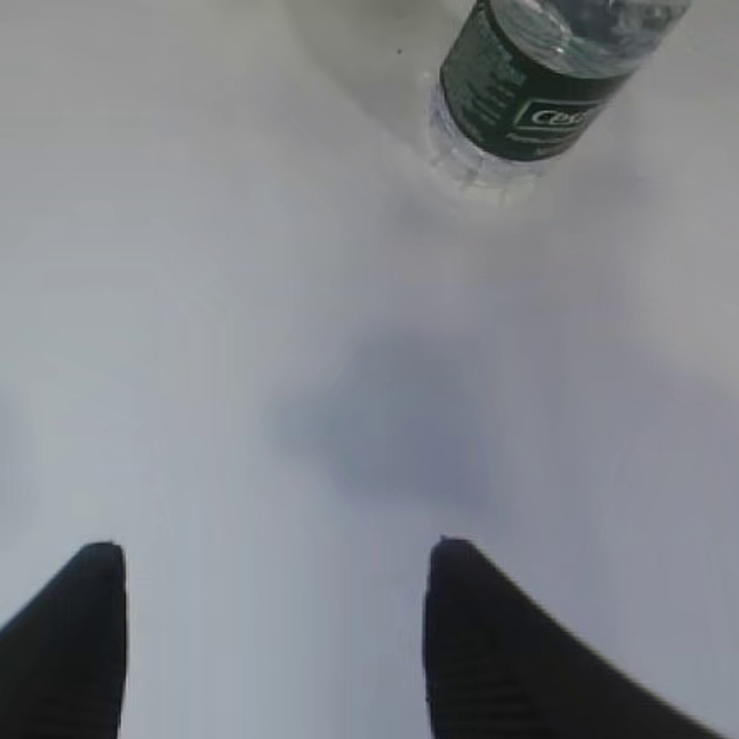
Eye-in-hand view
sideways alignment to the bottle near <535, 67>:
right by 9cm
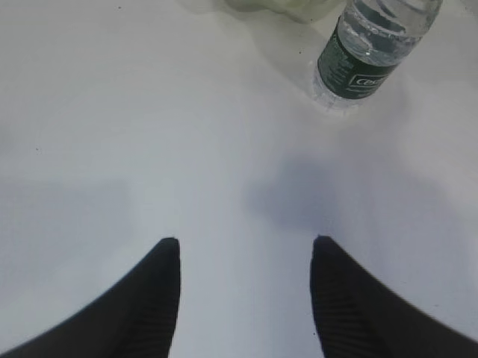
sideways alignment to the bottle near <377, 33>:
right by 9cm
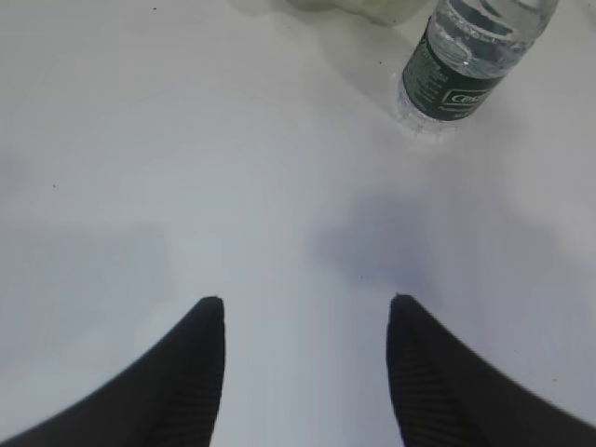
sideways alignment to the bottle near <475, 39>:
right by 9cm
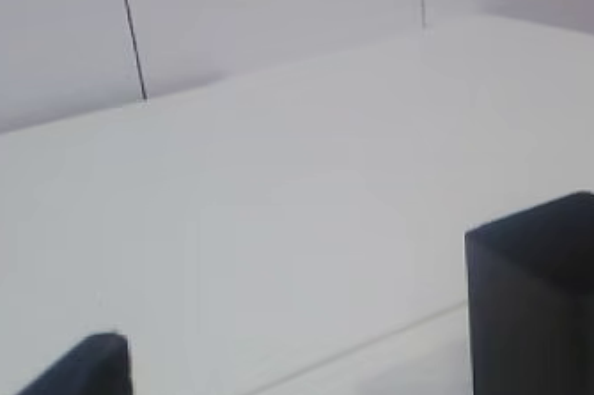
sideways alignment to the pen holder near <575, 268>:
right by 9cm
